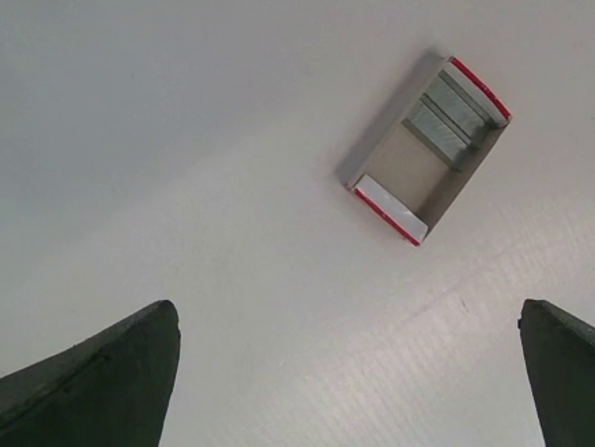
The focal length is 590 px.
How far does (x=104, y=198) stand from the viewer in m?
0.21

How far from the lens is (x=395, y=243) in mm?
244

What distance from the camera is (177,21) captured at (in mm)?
214

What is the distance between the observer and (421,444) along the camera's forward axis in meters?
0.26

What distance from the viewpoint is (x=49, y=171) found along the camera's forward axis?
0.21 m

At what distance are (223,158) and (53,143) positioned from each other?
0.06 meters

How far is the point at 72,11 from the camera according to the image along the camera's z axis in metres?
0.21

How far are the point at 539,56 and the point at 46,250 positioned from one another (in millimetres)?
212

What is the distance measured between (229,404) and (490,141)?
15.1 centimetres

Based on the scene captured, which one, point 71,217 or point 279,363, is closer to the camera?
point 71,217

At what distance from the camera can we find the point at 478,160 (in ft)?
0.79

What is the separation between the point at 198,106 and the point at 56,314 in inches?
3.52

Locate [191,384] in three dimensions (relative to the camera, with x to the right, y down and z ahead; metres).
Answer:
(-0.041, 0.063, 0.231)

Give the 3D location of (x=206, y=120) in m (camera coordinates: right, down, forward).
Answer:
(-0.032, -0.037, 0.220)

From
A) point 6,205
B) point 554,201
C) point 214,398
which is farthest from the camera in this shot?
point 554,201

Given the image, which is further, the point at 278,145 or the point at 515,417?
the point at 515,417

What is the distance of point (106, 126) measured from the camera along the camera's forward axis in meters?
0.21

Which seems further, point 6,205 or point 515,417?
point 515,417

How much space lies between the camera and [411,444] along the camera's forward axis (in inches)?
10.18

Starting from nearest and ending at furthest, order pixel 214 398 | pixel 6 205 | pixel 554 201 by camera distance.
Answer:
pixel 6 205
pixel 214 398
pixel 554 201

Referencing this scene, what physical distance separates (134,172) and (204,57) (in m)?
0.05

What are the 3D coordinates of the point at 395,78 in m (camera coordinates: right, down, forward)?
(0.040, -0.058, 0.235)

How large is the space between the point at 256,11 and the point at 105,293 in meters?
0.12
